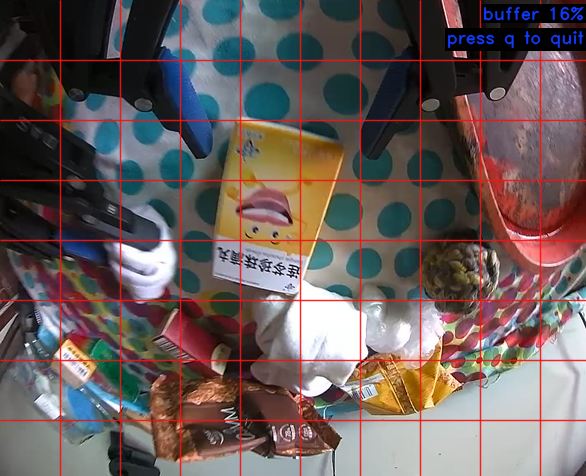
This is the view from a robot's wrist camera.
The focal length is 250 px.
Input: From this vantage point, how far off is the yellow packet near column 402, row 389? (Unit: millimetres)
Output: 197 mm
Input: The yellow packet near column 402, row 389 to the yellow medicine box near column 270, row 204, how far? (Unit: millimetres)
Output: 216 mm
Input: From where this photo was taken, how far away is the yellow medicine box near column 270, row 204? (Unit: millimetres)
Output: 118 mm
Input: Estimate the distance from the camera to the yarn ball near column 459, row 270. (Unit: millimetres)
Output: 122 mm
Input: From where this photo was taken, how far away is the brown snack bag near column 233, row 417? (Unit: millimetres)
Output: 154 mm
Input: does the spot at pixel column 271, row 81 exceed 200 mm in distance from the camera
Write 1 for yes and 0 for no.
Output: 0
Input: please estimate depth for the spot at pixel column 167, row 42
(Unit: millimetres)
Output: 102 mm
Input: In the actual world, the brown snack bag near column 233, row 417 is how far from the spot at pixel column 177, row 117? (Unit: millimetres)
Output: 198 mm
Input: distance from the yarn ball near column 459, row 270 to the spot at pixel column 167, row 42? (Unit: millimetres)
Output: 218 mm
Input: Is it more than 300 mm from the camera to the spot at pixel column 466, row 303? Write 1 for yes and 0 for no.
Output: 0
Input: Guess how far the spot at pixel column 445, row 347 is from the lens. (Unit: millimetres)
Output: 211 mm
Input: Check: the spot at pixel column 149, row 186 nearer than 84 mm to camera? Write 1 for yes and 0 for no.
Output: 0
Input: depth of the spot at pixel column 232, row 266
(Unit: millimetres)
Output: 134 mm
